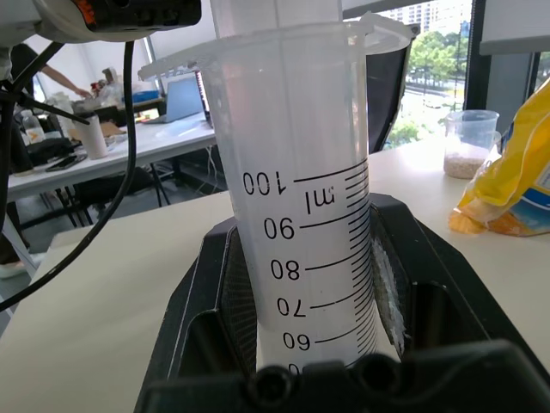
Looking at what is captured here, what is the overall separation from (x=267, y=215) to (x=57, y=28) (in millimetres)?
182

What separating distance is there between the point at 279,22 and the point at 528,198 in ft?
1.097

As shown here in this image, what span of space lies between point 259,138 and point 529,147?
31.6 centimetres

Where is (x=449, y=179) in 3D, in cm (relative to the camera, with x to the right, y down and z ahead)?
(26.5, -4.0, 49.9)

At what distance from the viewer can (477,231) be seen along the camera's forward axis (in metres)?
0.351

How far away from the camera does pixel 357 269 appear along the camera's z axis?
0.079 meters

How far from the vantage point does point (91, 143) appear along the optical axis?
43.93 inches

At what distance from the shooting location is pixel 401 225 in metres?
0.072

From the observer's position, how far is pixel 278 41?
6.2 cm

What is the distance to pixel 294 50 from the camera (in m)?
0.063

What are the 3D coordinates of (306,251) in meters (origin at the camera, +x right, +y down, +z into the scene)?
(0.008, 0.010, 0.073)

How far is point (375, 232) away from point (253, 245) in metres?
0.029

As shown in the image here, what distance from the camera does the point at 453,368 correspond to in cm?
5.7

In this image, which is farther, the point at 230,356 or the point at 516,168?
the point at 516,168

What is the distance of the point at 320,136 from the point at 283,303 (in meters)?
0.039

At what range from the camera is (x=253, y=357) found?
71 mm

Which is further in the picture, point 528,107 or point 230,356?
point 528,107

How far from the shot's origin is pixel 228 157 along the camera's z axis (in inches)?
2.91

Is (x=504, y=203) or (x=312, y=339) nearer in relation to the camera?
(x=312, y=339)

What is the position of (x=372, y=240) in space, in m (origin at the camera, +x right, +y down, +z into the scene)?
(0.025, 0.008, 0.083)
